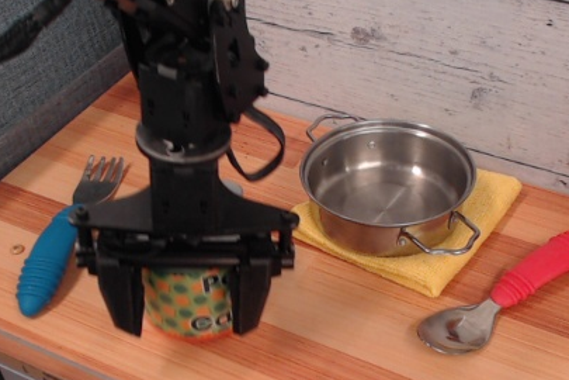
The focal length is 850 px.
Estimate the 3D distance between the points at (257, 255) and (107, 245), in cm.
6.8
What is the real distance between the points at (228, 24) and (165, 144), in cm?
6.0
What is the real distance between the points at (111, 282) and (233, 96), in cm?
10.9
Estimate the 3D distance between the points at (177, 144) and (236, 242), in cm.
7.0
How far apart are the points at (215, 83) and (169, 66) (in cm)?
2.0
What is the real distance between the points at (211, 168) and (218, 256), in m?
0.055
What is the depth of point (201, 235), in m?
0.382
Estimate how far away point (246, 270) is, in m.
0.396
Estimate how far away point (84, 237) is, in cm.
38.7
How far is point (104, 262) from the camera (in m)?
0.384
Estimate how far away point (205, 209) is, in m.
0.374
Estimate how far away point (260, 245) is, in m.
0.398
